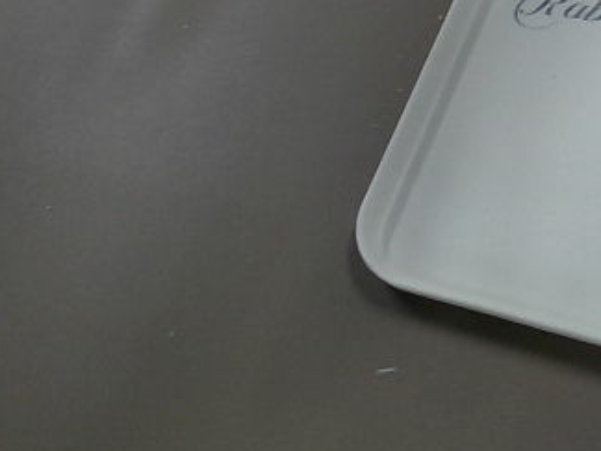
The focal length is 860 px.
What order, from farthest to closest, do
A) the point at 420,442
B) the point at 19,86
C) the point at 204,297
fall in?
1. the point at 19,86
2. the point at 204,297
3. the point at 420,442

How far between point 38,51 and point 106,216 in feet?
0.481

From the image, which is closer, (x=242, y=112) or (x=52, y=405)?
(x=52, y=405)

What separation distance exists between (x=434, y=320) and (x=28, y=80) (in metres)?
0.309

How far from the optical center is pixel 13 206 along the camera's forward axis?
19.62 inches

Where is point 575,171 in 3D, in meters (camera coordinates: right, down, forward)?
(0.126, -0.025, 0.382)

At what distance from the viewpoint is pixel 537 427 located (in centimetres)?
33.7

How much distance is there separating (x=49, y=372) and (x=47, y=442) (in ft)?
0.116

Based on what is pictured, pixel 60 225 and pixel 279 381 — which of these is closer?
pixel 279 381

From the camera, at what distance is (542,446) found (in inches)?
13.13

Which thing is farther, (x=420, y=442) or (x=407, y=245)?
(x=407, y=245)

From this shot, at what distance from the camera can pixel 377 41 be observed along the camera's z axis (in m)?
0.462

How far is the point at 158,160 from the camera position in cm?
47.7

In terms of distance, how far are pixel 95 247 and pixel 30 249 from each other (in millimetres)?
40

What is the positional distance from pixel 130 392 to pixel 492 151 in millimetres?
205

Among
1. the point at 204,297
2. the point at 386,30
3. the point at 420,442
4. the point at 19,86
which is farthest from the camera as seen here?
the point at 19,86

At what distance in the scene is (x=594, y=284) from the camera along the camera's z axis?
0.354 meters

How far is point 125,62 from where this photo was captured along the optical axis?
1.716 feet

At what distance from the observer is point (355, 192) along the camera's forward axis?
42.2 centimetres

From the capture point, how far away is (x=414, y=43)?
45.2cm

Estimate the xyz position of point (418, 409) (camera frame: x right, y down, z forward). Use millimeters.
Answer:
(50, 78, 359)

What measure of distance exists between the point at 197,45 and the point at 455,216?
7.94 inches

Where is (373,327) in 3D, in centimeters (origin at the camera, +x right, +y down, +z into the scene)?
(3.3, 4.6, 38.4)
